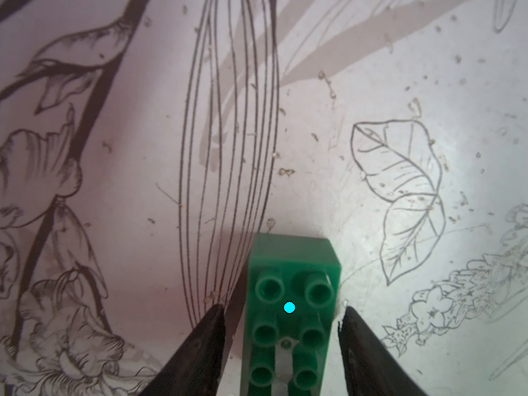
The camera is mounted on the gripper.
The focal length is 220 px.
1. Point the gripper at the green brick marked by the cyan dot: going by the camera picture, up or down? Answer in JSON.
{"answer": "up"}
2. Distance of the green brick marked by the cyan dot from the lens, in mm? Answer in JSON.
{"answer_mm": 76}
